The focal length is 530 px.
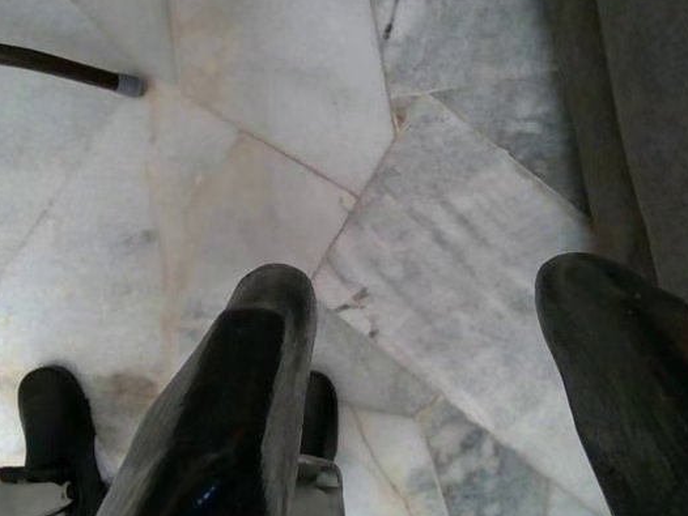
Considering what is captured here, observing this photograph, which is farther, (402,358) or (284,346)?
(402,358)

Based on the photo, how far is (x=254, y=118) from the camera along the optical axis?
0.659m

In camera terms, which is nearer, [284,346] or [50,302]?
[284,346]

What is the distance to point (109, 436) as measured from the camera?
0.622 meters

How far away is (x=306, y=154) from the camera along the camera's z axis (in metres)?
0.657

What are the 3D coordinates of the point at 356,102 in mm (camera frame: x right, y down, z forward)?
(16, -195, 662)

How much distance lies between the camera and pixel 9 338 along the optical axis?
63.0cm

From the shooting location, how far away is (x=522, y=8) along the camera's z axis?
67.9 centimetres

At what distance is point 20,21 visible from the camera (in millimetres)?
657

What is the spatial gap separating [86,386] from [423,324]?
40.9cm

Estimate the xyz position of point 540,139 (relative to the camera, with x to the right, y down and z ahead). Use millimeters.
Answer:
(250, -150, 663)

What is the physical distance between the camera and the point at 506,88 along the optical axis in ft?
2.191

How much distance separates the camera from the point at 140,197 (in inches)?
25.50

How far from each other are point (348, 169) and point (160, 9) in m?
0.313

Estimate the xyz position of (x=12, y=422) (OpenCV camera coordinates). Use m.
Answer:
(-0.391, 0.194, 0.621)

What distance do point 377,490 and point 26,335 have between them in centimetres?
46.0

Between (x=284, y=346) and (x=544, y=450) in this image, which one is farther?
(x=544, y=450)

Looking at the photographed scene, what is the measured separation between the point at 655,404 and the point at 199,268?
24.32 inches

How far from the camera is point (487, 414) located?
64.0 cm

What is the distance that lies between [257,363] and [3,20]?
2.565ft

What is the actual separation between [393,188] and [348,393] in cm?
25.8
